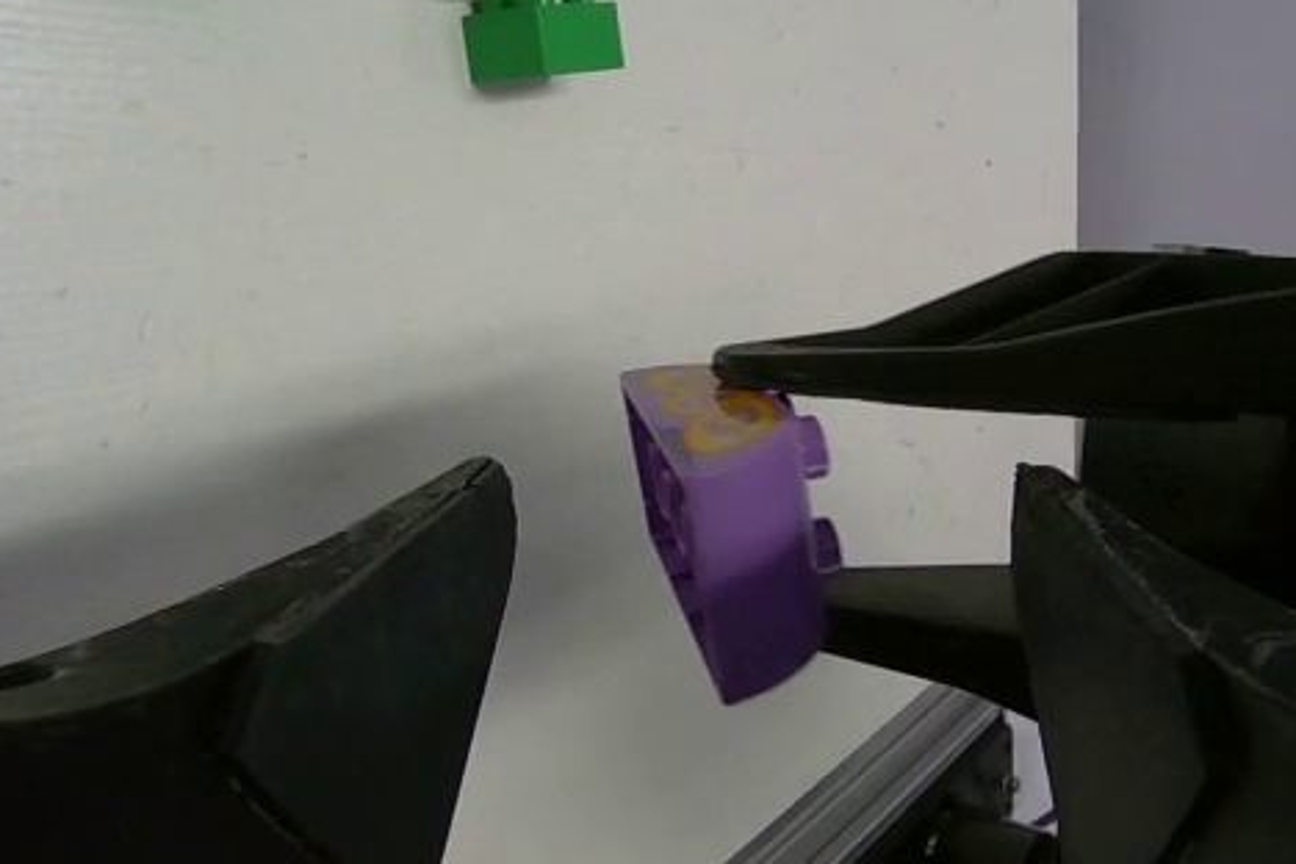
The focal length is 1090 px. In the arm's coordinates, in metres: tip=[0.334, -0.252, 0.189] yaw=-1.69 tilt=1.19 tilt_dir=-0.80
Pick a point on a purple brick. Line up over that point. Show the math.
Purple brick: pixel (726, 458)
Spot straight below the gripper: (668, 476)
Offset right in the picture: about -0.014 m (as if seen from straight overhead; perspective puts the point's pixel right of the landing spot)
Offset up in the picture: about 0.006 m
Picture right, in the arm's axes = (cos(yaw), sin(yaw)) = (cos(-1.69), sin(-1.69)) = (-0.119, -0.993)
Picture up, in the arm's axes = (-sin(yaw), cos(yaw)) = (0.993, -0.119)
Move = offset right * picture right + offset up * picture up = -0.014 * (-0.119, -0.993) + 0.006 * (0.993, -0.119) = (0.008, 0.013) m
Goal = tip + move = (0.334, -0.252) + (0.008, 0.013) = (0.342, -0.239) m
Distance to move = sqrt(0.008^2 + 0.013^2) = 0.015 m
Lined up before moving (within 0.02 m)? 0.015 < 0.02, so yes
